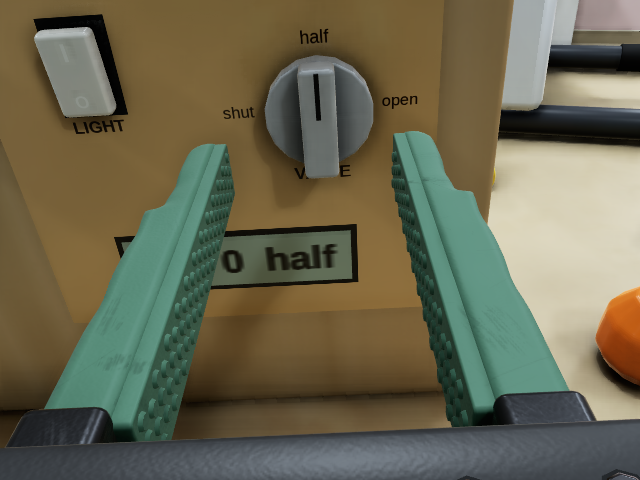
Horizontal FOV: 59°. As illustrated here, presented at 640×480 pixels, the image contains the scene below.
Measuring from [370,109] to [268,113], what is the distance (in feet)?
0.121

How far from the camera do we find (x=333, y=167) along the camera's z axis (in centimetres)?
20.3

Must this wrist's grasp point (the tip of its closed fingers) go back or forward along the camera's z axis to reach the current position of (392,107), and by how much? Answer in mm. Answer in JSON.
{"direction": "forward", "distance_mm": 45}

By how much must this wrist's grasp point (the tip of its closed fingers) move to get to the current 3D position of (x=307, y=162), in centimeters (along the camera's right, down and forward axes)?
(-0.2, -0.5, 3.5)

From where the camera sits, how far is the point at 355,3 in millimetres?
192

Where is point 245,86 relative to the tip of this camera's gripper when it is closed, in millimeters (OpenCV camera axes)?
(-25, -34, 41)

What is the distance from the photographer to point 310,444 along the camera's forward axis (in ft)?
0.204

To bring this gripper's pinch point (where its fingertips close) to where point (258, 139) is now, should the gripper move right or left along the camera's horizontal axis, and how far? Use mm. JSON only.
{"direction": "left", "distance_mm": 22}

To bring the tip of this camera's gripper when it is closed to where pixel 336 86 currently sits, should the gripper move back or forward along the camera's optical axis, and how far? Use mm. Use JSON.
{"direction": "forward", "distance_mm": 31}

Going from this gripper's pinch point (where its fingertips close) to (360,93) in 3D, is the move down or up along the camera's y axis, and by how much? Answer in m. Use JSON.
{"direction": "up", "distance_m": 0.030}

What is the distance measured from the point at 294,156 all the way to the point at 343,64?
0.125 feet

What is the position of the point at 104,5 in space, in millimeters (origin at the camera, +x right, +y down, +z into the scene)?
(-74, -80, 192)

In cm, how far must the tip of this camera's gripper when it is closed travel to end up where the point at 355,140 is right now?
4.7

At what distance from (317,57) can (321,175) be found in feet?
0.136

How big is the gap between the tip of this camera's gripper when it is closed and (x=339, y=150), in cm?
4.7

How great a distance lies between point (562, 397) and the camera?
0.076 metres

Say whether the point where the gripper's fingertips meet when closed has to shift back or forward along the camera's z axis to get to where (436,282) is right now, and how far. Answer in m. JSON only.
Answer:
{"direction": "back", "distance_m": 0.064}

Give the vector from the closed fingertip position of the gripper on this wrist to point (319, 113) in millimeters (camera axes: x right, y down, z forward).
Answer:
(2, -21, 24)

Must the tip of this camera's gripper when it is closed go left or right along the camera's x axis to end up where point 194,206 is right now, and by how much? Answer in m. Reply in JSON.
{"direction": "left", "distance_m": 0.027}

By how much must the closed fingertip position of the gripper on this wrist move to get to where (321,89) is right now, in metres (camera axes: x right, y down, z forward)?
(0.003, -0.028, 0.021)
